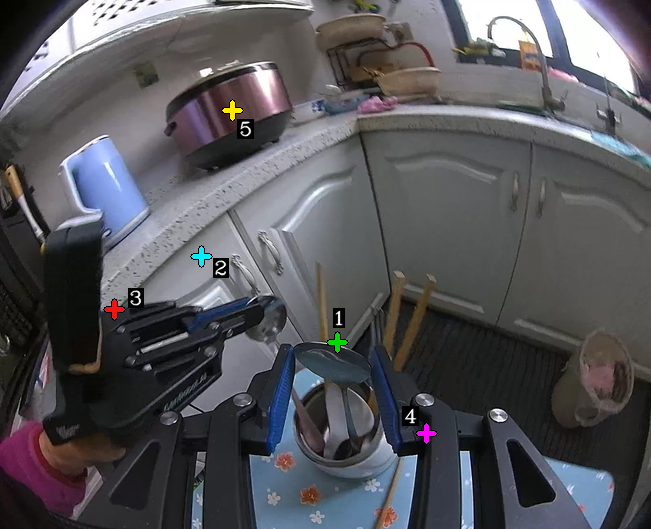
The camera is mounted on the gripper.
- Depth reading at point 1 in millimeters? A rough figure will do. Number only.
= 817
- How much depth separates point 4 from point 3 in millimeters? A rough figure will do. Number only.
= 79
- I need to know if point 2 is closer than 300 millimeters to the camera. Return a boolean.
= false
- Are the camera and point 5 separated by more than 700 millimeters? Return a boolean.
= false
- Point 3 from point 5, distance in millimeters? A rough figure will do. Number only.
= 441
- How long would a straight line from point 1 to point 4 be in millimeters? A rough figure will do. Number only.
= 764
